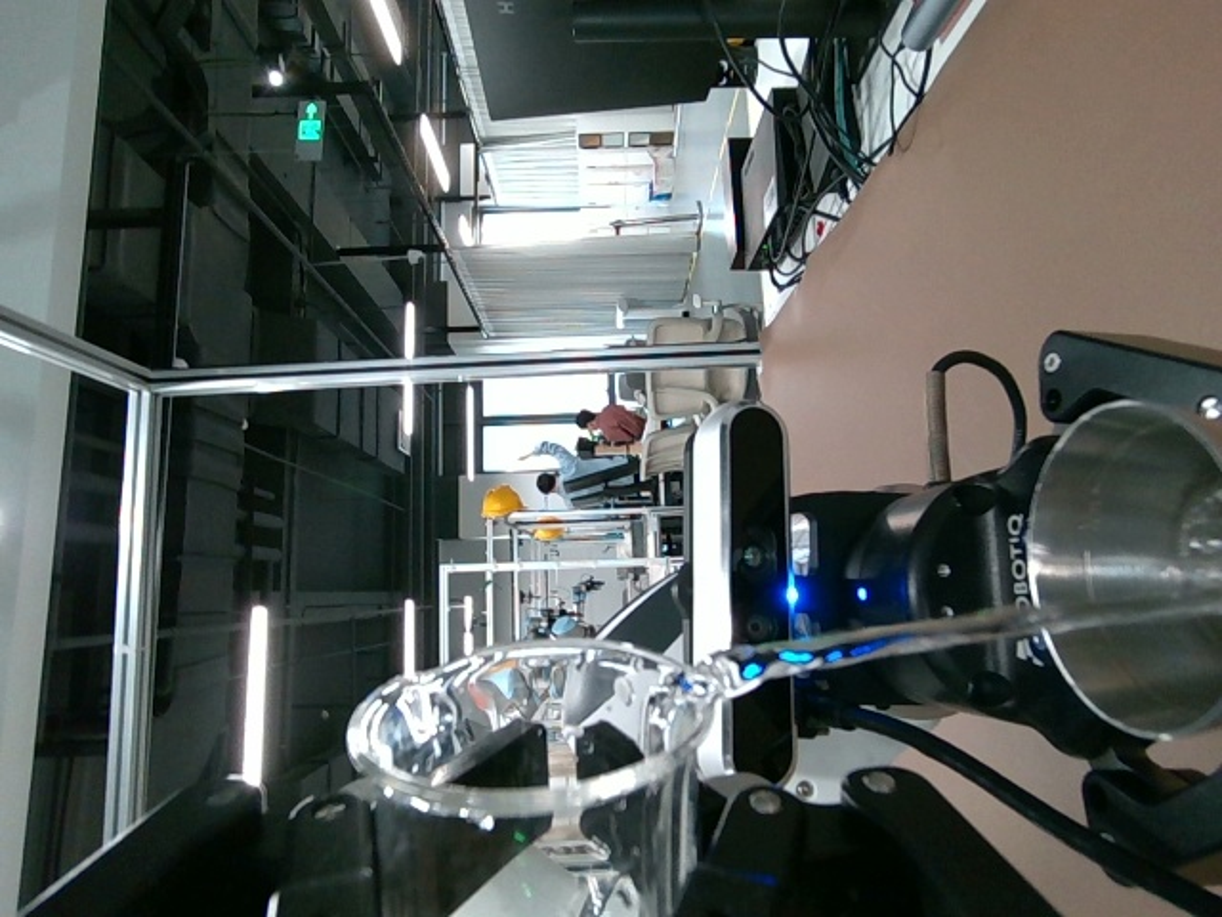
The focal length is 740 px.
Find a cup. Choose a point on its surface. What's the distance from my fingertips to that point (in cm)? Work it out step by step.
Where the fingertips would meet: at (566, 730), depth ≈ 16.4 cm
Cup: at (527, 768), depth ≈ 13.2 cm
Forward = object depth - fingertip depth = 13.2 - 16.4 = -3.2 cm
Right of the fingertips ≈ -0.5 cm
Down from the fingertips ≈ -0.5 cm
Straight-line distance = √(forward² + right² + down²) = √((-3.2)² + (-0.5)² + (-0.5)²) = 3.3 cm
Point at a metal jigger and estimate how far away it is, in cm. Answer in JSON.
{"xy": [1127, 507], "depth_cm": 15.2}
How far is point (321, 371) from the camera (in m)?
1.34
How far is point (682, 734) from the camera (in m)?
0.12
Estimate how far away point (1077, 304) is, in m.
0.47
